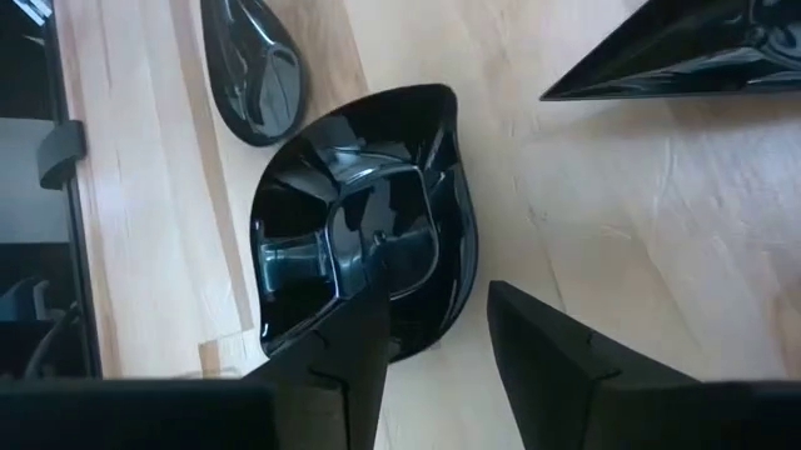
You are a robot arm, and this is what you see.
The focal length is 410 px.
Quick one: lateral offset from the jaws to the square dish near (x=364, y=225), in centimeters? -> left: 2.1 cm
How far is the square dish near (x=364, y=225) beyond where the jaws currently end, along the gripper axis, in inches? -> approximately 0.6 in
